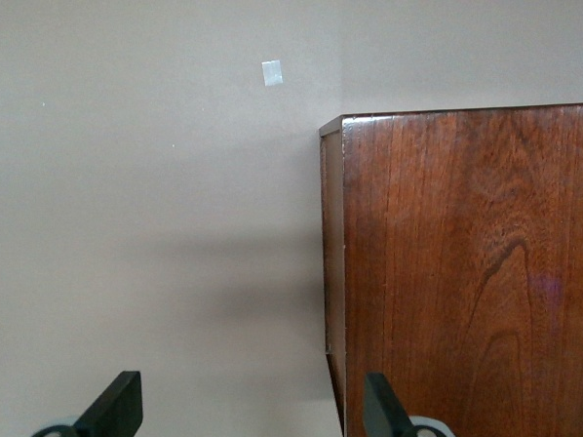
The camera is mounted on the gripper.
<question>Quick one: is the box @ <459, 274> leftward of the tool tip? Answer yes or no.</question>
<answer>no</answer>
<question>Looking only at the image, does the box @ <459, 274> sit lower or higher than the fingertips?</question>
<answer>higher</answer>
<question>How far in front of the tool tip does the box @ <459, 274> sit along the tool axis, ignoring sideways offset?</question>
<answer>18.0 cm</answer>
